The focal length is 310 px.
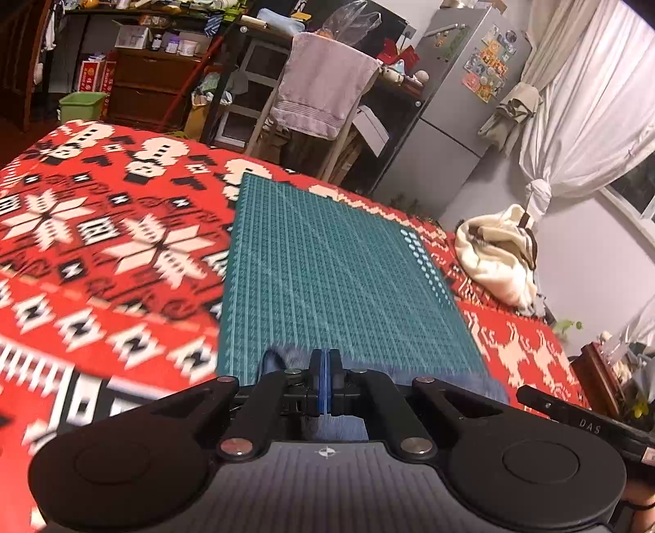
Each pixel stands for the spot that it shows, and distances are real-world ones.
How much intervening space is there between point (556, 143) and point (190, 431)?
5.329 feet

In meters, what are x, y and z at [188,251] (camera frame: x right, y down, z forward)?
(-0.123, -0.030, 0.247)

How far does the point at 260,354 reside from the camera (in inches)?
8.25

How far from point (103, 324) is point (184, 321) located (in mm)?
61

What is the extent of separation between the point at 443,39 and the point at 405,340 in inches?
70.55

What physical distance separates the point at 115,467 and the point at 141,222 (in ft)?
0.846

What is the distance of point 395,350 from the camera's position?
27.7 cm

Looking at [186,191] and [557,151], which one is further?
[557,151]

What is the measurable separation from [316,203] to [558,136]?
55.05 inches

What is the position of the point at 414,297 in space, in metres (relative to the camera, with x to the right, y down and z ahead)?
(0.103, 0.014, 0.354)

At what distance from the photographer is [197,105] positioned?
1.217m

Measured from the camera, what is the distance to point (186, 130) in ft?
4.244

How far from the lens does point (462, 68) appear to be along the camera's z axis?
3.708ft

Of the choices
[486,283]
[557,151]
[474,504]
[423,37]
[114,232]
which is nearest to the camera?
[474,504]

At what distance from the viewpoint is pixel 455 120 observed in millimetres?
1337

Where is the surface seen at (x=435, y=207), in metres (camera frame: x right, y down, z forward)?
(0.656, -0.473, 1.725)

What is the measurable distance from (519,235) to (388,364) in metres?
0.360

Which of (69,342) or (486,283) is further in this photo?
(486,283)

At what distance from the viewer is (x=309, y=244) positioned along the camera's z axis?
33.2 centimetres

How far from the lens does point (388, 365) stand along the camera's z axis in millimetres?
256

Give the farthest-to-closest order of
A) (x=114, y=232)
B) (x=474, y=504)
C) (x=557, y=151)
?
1. (x=557, y=151)
2. (x=114, y=232)
3. (x=474, y=504)

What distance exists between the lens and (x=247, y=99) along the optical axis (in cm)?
142.8

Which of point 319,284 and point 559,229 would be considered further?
point 559,229
